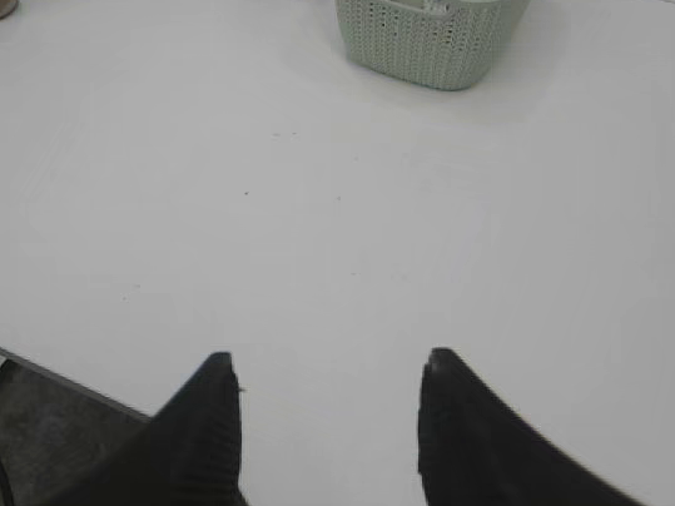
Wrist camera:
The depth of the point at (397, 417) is 347 mm.
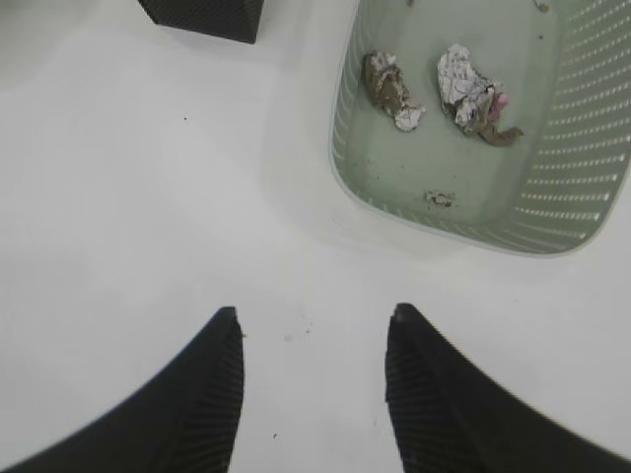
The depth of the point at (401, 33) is 332 mm.
